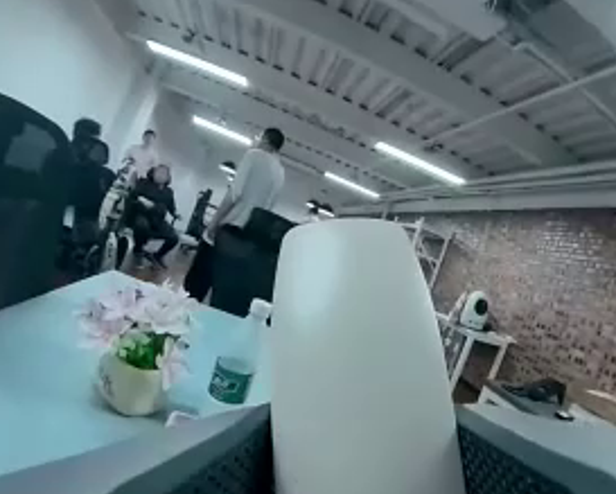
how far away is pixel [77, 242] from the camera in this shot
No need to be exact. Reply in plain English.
The z-distance from the camera to pixel [77, 242] is 8 feet.
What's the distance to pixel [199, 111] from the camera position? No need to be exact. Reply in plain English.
In camera coordinates, pixel [199, 111] has a depth of 17 feet.
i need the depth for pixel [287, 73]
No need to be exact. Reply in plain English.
Pixel [287, 73] is at a depth of 14 feet.
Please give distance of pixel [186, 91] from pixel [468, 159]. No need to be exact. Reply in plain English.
The straight-line distance between pixel [186, 91] and pixel [468, 159] is 14 feet.
